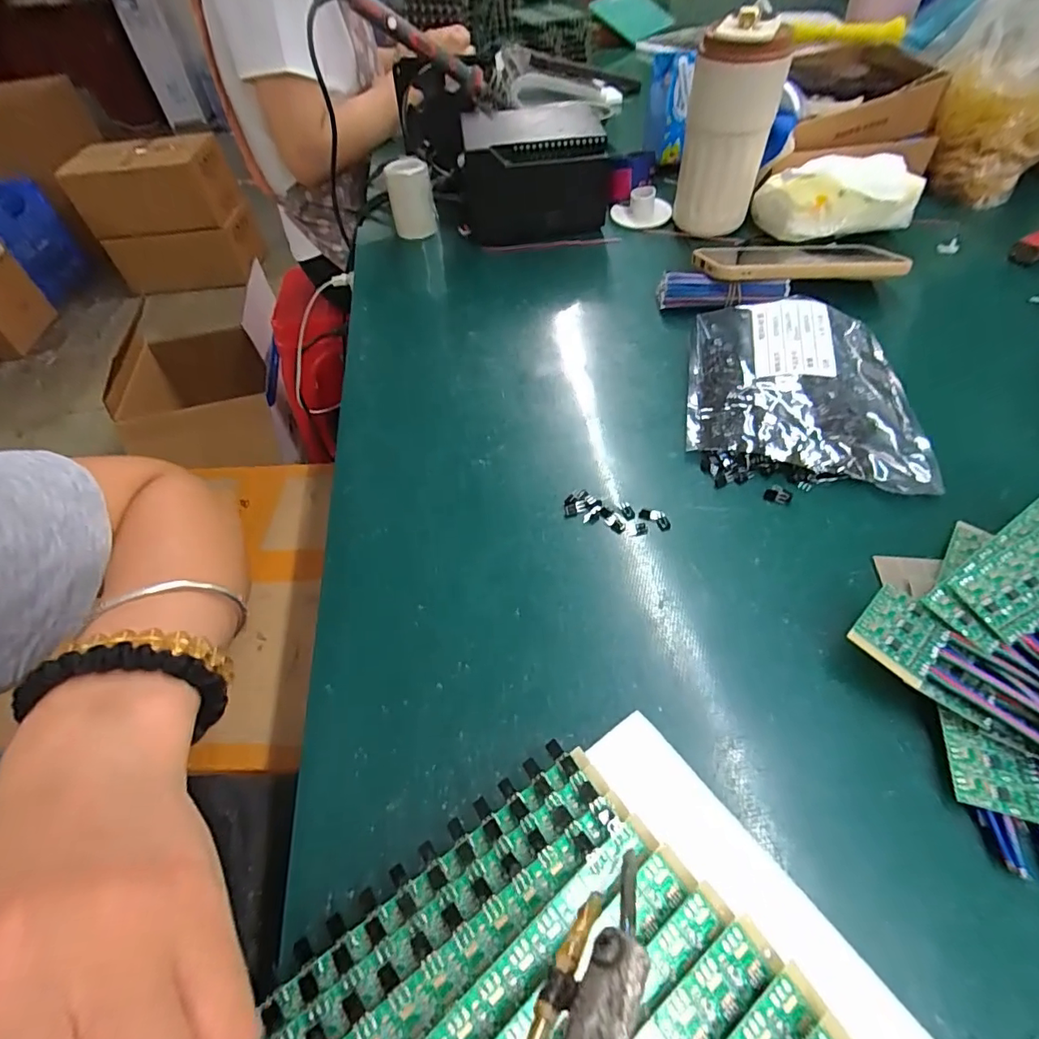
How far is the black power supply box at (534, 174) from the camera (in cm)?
56.2
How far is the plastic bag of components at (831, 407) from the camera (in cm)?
35.7
